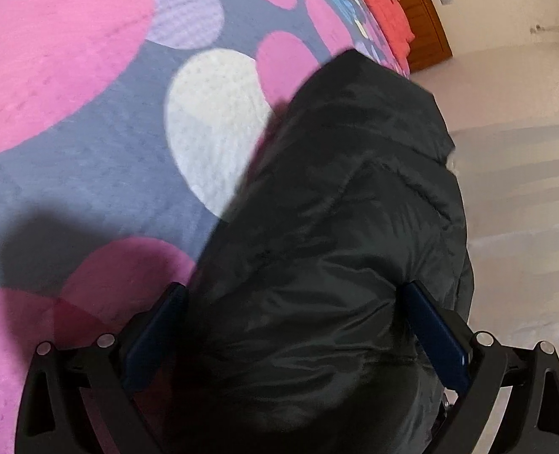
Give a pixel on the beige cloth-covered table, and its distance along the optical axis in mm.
not in this picture
distance camera the black padded jacket at [339, 236]
97 millimetres
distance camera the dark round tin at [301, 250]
no dark round tin visible
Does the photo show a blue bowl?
no
